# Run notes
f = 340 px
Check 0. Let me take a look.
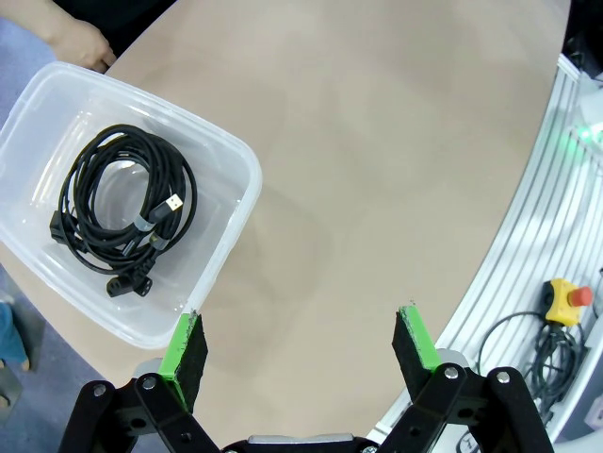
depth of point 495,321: 54.9cm.
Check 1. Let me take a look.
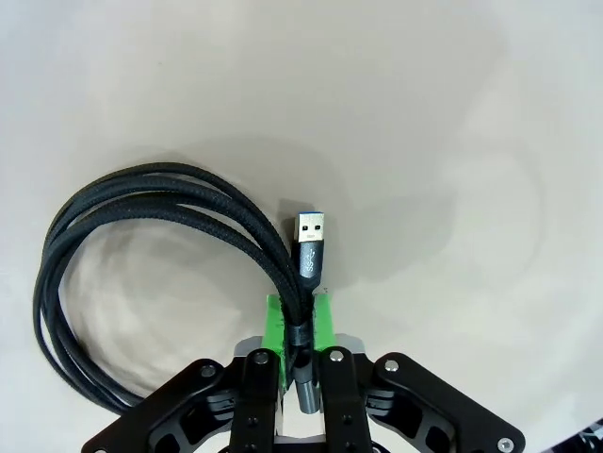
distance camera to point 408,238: 15.7cm.
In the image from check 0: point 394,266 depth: 40.4cm.
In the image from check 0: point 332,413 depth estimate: 37.7cm.
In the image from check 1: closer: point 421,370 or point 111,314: Point 421,370.
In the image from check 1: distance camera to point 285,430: 19.3cm.
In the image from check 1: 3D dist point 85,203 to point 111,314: 6.3cm.
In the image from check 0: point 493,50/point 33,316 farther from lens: Point 33,316.
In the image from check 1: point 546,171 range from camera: 15.3cm.
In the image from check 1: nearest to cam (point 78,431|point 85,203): Point 85,203.
